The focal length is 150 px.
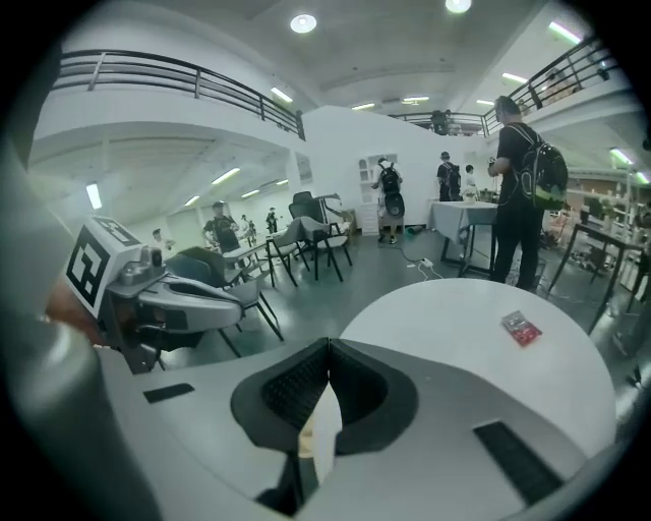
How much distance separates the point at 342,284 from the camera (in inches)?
70.91

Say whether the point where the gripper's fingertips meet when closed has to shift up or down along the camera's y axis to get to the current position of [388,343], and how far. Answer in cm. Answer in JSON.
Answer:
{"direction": "down", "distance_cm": 8.3}

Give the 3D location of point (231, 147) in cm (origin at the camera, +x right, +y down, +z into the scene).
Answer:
(-213.0, -253.7, 255.3)

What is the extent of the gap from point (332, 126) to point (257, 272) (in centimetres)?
414.1

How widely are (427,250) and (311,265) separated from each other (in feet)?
6.367

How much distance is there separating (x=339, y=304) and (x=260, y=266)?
6.615 feet

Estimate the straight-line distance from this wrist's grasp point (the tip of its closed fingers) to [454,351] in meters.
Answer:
0.234

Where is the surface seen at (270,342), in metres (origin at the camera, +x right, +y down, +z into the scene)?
(-0.479, 0.650, 1.128)

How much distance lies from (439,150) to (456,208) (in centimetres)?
332.6

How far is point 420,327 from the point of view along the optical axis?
0.244 meters

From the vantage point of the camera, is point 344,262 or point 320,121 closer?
point 344,262

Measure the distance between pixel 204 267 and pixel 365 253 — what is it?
226.0 cm

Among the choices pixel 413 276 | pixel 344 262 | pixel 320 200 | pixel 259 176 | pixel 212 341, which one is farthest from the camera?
pixel 259 176

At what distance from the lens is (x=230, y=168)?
3.423m

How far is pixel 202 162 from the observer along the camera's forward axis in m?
2.384

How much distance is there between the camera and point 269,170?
15.155 ft

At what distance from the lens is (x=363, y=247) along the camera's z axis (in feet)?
9.611

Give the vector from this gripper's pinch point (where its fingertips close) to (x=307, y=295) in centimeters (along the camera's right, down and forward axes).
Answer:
(-23.0, 31.5, 158.6)

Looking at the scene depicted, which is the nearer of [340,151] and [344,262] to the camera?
[344,262]

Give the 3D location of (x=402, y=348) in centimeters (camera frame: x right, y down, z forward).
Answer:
(11.9, 13.9, 21.7)

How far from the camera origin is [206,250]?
1.062 metres

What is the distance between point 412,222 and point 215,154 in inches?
195.88

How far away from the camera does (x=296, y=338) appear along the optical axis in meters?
1.140

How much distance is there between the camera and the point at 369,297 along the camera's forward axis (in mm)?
1480

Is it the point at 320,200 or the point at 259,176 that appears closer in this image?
the point at 320,200

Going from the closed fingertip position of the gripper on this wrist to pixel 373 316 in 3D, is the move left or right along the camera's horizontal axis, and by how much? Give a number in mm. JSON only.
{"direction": "right", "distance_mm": 98}

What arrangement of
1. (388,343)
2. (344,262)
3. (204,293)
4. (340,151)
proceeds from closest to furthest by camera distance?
(204,293) < (388,343) < (344,262) < (340,151)
